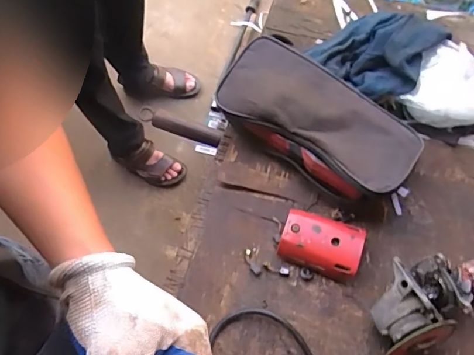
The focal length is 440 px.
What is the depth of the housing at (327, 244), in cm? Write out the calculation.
Edge pixels: (281, 233), (361, 257)
Real size ≈ 9.1 cm
Apparent size = sqrt((361 - 281)^2 + (257 - 233)^2) = 84 px
Depth = focal length * real size / apparent size = 440 * 9.1 / 84 = 47.7 cm
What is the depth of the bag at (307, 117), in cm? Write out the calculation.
Edge pixels: (233, 62), (404, 181)
Real size ≈ 24.5 cm
Apparent size = sqrt((404 - 233)^2 + (181 - 62)^2) = 208 px
Depth = focal length * real size / apparent size = 440 * 24.5 / 208 = 51.8 cm
